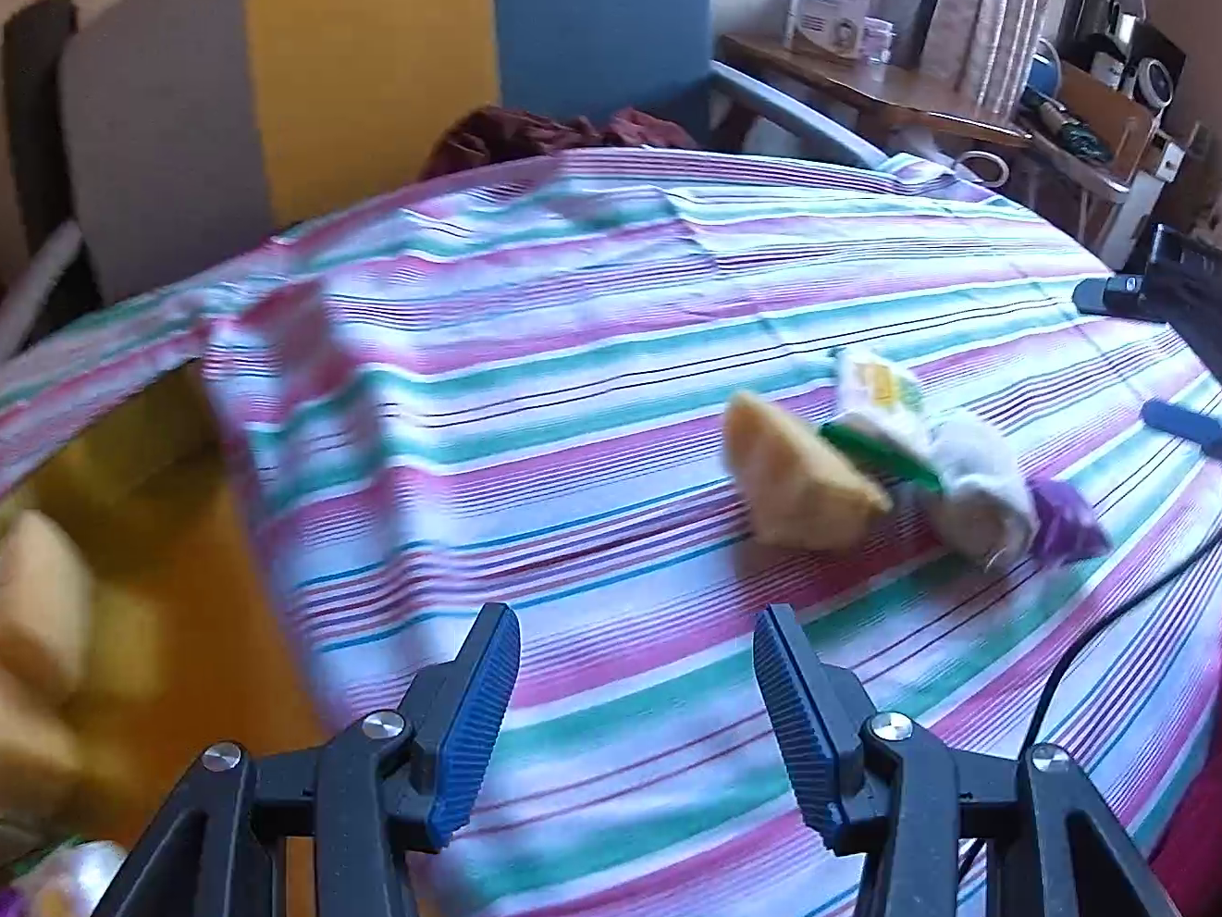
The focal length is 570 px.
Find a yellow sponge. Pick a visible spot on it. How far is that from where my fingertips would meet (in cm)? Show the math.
Where the fingertips would meet: pixel (634, 612), depth ≈ 13.1 cm
Yellow sponge: pixel (804, 491), depth ≈ 20.9 cm
Forward = object depth - fingertip depth = 20.9 - 13.1 = 7.8 cm
Right of the fingertips ≈ 6.4 cm
Down from the fingertips ≈ -2.4 cm
Straight-line distance = √(forward² + right² + down²) = √(7.8² + 6.4² + (-2.4)²) = 10.4 cm
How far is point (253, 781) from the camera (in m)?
0.061
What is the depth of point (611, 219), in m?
0.393
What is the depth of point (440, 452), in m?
0.254
